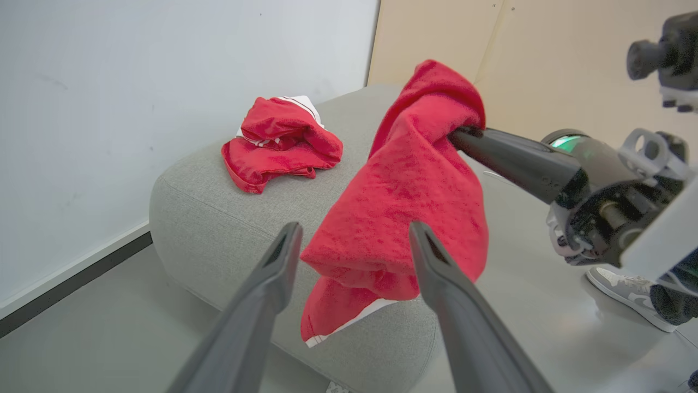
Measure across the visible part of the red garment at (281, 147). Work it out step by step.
True size ≈ 16.5 cm
Edge pixels: (242, 189), (312, 115)
Size in pixels = √((312 - 242)² + (189 - 115)²) = 102 px
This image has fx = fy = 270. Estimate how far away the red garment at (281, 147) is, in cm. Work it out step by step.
Distance = focal length × true size / size in pixels = 270 × 16.5 / 102 = 43.7 cm
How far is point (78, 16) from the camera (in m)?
0.43
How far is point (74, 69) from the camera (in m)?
0.45
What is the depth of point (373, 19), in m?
1.43
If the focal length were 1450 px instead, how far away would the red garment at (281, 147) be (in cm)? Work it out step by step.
Distance = focal length × true size / size in pixels = 1450 × 16.5 / 102 = 234.6 cm
